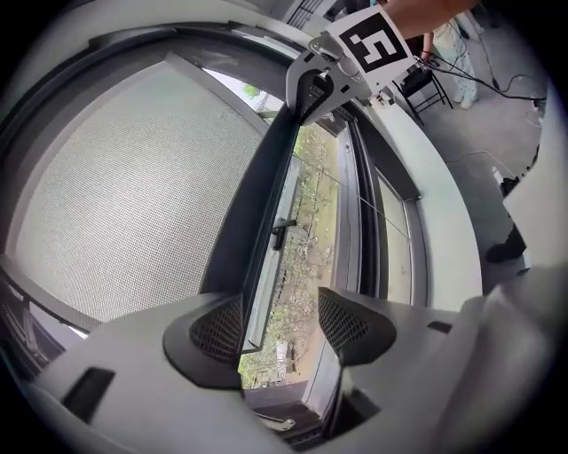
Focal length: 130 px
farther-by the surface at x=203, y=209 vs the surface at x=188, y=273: 4.7cm
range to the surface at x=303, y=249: 167.5cm
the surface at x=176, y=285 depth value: 25.5cm
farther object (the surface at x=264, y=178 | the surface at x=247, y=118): the surface at x=247, y=118
